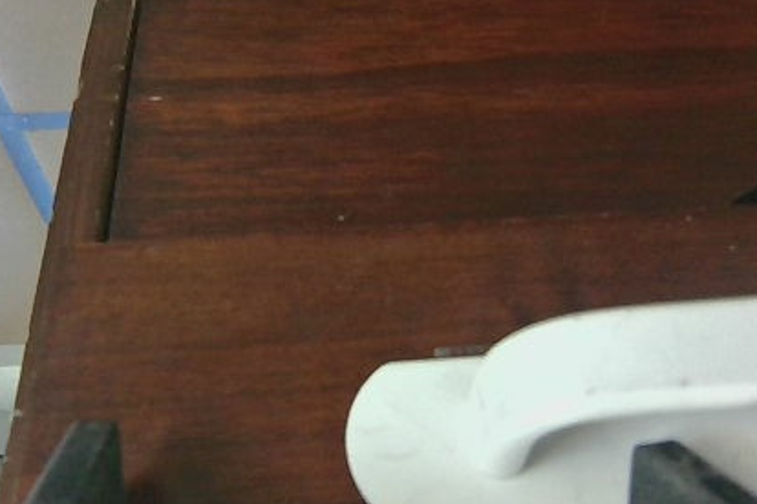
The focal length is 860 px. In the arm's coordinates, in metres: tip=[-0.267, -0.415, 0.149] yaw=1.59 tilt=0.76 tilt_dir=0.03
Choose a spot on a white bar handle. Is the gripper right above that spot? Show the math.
White bar handle: at (666, 362)
Spot straight below the gripper: (375, 421)
Gap right in the picture ≈ 0.041 m
Gap up in the picture ≈ 0.036 m
Picture right, in the arm's axes = (cos(yaw), sin(yaw)) = (cos(1.59), sin(1.59)) = (-0.019, 1.000)
Picture up, in the arm's axes = (-sin(yaw), cos(yaw)) = (-1.000, -0.019)
Move = gap right × picture right + gap up × picture up = 0.041 × (-0.019, 1.000) + 0.036 × (-1.000, -0.019) = (-0.037, 0.040) m
Goal = tip + move = (-0.267, -0.415) + (-0.037, 0.040) = (-0.304, -0.375) m
Distance to move = √((-0.037)² + 0.040²) = 0.054 m
Lined up (within 0.02 m)? 0.054 ≥ 0.02, so no
